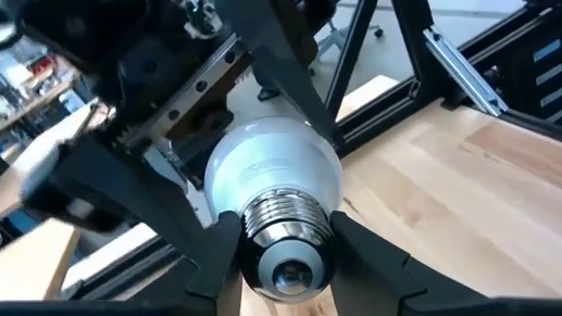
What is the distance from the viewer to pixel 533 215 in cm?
34.0

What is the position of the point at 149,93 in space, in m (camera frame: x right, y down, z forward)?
(-0.064, -0.031, 0.168)

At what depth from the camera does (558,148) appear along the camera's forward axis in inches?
15.19

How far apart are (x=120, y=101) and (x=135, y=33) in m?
0.034

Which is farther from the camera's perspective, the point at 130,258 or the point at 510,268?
the point at 130,258

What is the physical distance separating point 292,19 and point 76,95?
3663 millimetres

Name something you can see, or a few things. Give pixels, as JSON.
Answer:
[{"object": "glass", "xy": [266, 165]}]

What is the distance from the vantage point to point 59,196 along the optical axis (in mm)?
171

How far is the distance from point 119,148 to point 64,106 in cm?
379.1

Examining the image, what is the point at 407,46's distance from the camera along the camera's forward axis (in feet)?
1.696

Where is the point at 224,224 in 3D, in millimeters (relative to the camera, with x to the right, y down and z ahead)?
(-15, 18, 93)

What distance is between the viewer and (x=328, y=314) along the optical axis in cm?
35.5

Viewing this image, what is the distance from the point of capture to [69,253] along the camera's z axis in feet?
2.745

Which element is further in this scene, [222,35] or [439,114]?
[439,114]

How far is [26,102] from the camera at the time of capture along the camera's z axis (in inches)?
142.57

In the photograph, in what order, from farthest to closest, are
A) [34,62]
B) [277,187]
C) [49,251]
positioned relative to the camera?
1. [34,62]
2. [49,251]
3. [277,187]

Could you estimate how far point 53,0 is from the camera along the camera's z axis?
0.449ft

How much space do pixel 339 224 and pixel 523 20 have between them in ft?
2.113
